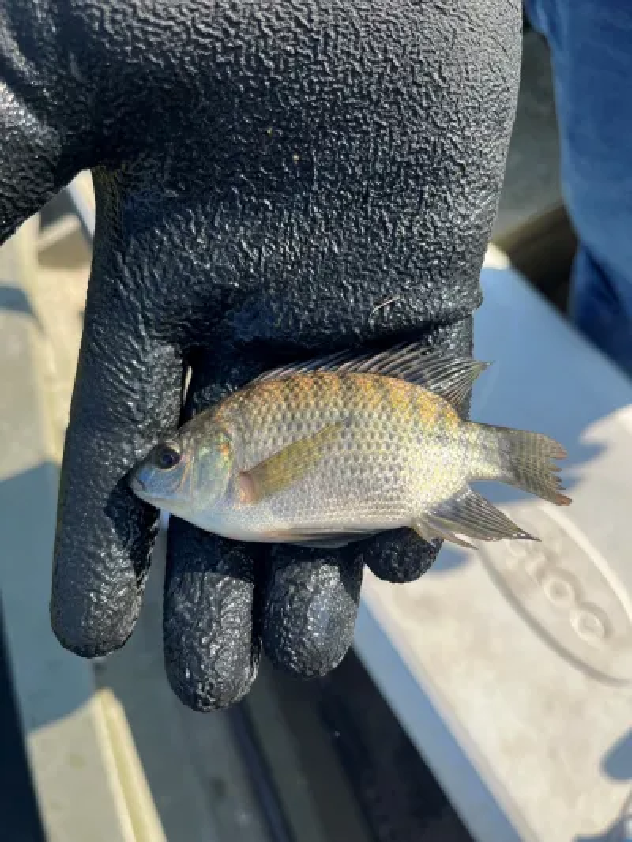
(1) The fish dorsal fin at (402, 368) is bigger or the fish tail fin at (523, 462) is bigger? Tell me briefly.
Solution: It's the fish dorsal fin.
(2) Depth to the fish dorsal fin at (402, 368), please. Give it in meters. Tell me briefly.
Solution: The camera is 0.288 m from the fish dorsal fin at (402, 368).
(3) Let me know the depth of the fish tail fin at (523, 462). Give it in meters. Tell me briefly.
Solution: 0.294 m, roughly.
